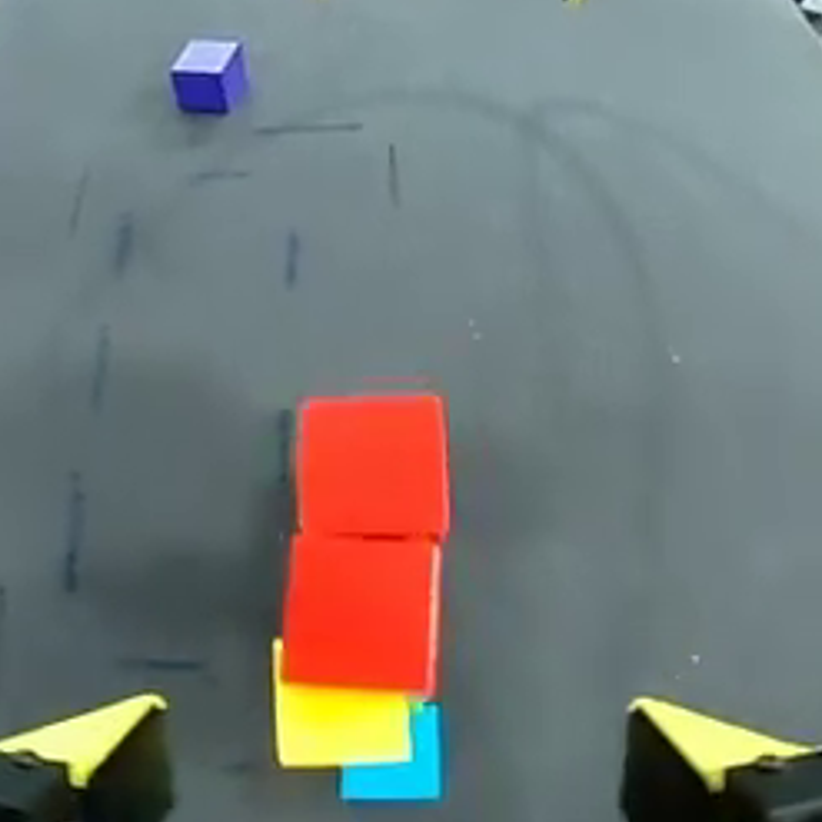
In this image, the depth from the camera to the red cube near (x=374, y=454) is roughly 14.5 centimetres.
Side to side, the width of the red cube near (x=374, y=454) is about 3.1 centimetres.
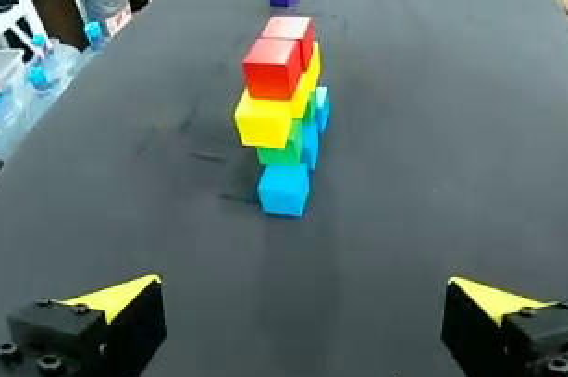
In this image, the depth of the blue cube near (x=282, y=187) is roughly 28.2 centimetres.
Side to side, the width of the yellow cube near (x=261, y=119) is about 3.7 centimetres.
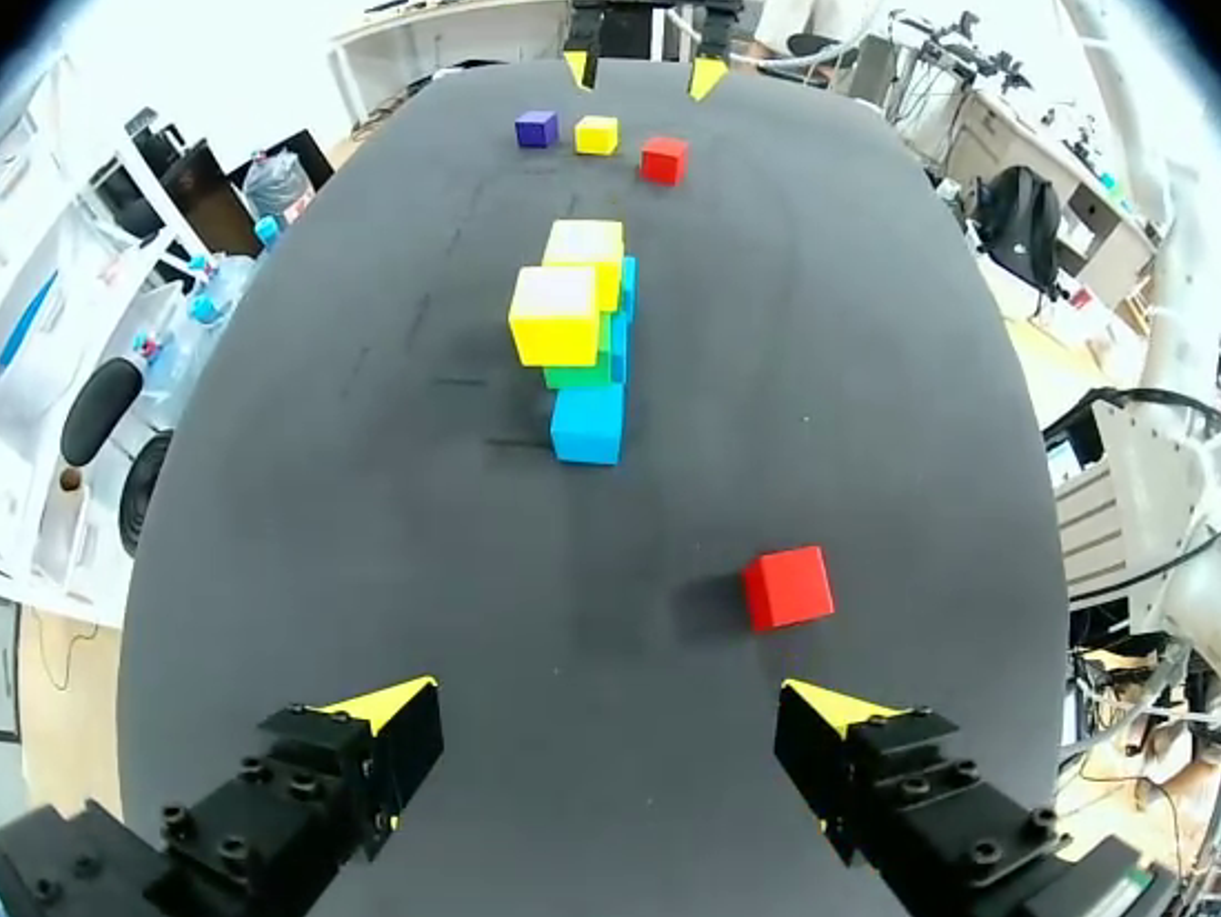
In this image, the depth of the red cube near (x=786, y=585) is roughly 18.6 centimetres.
